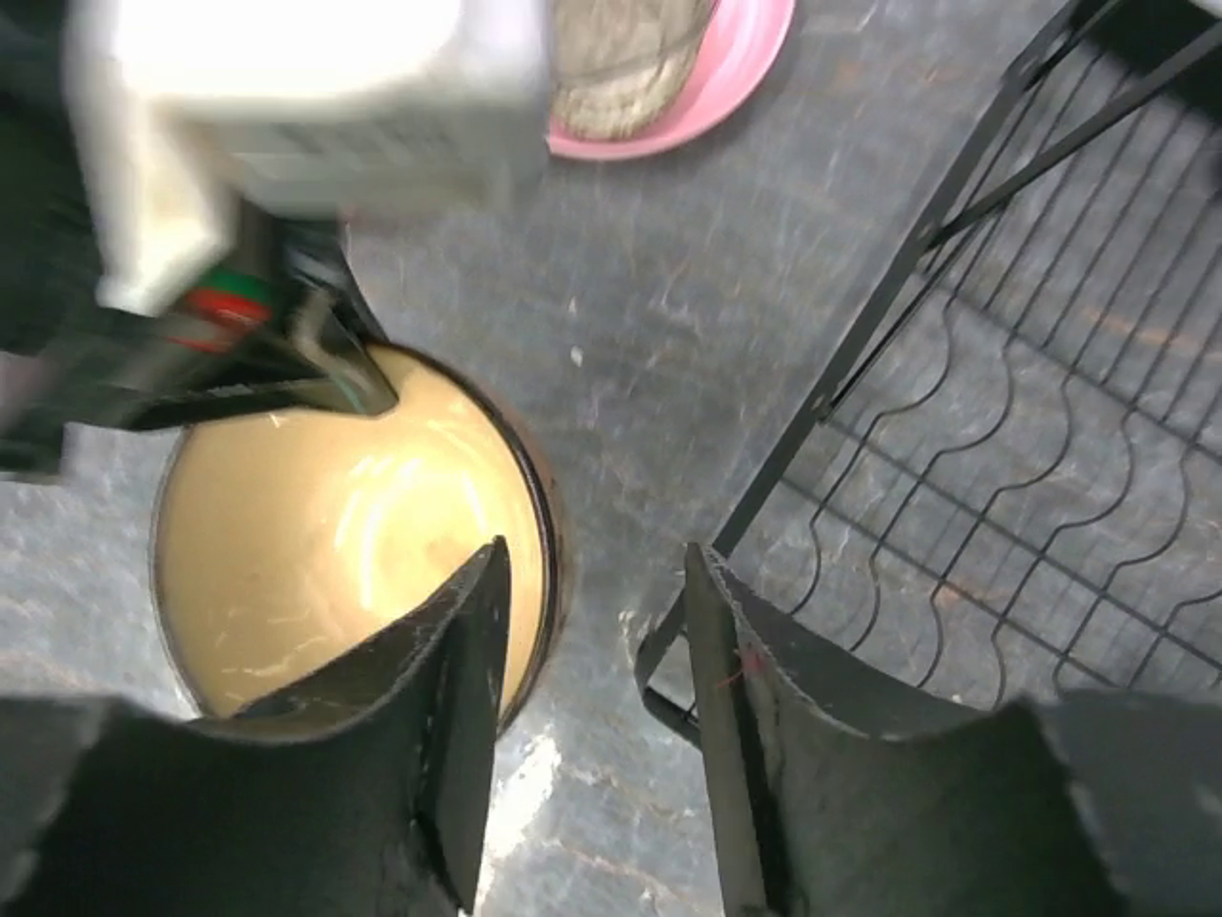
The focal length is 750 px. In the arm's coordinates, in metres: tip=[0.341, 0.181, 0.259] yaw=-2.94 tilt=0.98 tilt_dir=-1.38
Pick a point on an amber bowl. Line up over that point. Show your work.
Amber bowl: at (312, 524)
Going straight down, the gripper lands at: (593, 555)
Error right in the image: about -0.099 m
Error up in the image: about 0.011 m
Image right, in the arm's axes = (cos(yaw), sin(yaw)) = (cos(-2.94), sin(-2.94)) = (-0.980, -0.200)
Image up, in the arm's axes = (-sin(yaw), cos(yaw)) = (0.200, -0.980)
Move = error right * image right + error up * image up = -0.099 * (-0.980, -0.200) + 0.011 * (0.200, -0.980) = (0.099, 0.009) m
New position = tip + move = (0.341, 0.181) + (0.099, 0.009) = (0.440, 0.190) m
Distance to move = sqrt(0.099^2 + 0.009^2) = 0.099 m
Lined up before the move (within 0.02 m)? 0.099 >= 0.02, so no
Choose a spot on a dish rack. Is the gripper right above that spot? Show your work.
Dish rack: at (982, 507)
Going straight down, the gripper lands at: (593, 555)
Error right in the image: about 0.200 m
Error up in the image: about 0.023 m
Image right, in the arm's axes = (cos(yaw), sin(yaw)) = (cos(-2.94), sin(-2.94)) = (-0.980, -0.200)
Image up, in the arm's axes = (-sin(yaw), cos(yaw)) = (0.200, -0.980)
Move = error right * image right + error up * image up = 0.200 * (-0.980, -0.200) + 0.023 * (0.200, -0.980) = (-0.191, -0.063) m
New position = tip + move = (0.341, 0.181) + (-0.191, -0.063) = (0.150, 0.118) m
Distance to move = sqrt((-0.191)^2 + (-0.063)^2) = 0.201 m
Lined up (within 0.02 m)? 0.201 >= 0.02, so no
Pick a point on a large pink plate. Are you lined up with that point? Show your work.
Large pink plate: at (745, 37)
Going straight down, the gripper lands at: (593, 555)
Error right in the image: about 0.080 m
Error up in the image: about 0.270 m
Image right, in the arm's axes = (cos(yaw), sin(yaw)) = (cos(-2.94), sin(-2.94)) = (-0.980, -0.200)
Image up, in the arm's axes = (-sin(yaw), cos(yaw)) = (0.200, -0.980)
Move = error right * image right + error up * image up = 0.080 * (-0.980, -0.200) + 0.270 * (0.200, -0.980) = (-0.024, -0.281) m
New position = tip + move = (0.341, 0.181) + (-0.024, -0.281) = (0.317, -0.100) m
Distance to move = sqrt((-0.024)^2 + (-0.281)^2) = 0.282 m
Lined up (within 0.02 m)? 0.282 >= 0.02, so no
